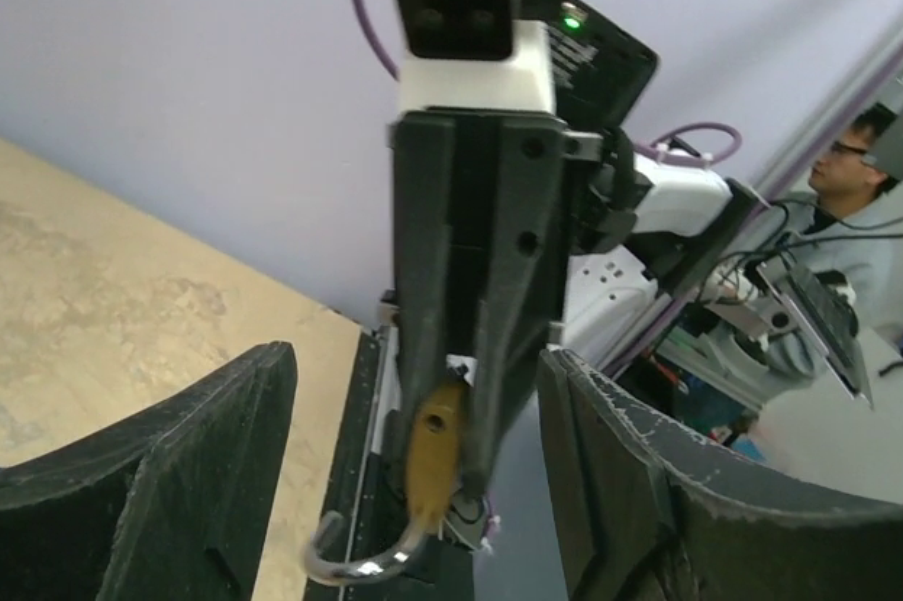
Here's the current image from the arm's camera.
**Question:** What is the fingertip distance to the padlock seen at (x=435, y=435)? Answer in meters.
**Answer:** 0.037

